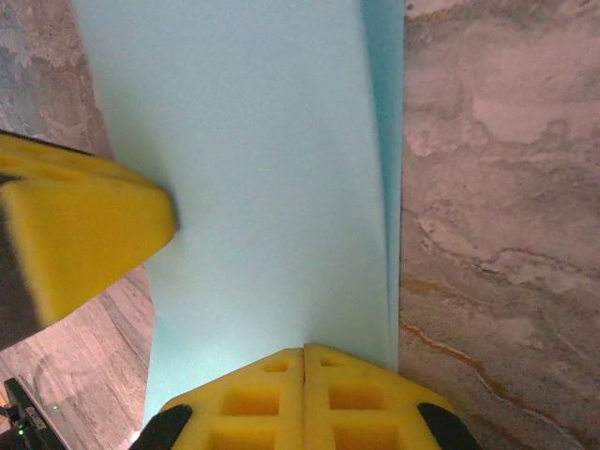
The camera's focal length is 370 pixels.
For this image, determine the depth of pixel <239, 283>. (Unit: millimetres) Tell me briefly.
The range from the camera to pixel <239, 283> is 104 mm.
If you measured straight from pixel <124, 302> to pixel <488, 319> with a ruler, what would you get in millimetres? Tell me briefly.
The direct distance between pixel <124, 302> and pixel <488, 319> works out to 152 mm.
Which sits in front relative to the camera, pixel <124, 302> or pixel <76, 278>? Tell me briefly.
Measured from the camera, the closer of pixel <124, 302> and pixel <76, 278> is pixel <76, 278>.
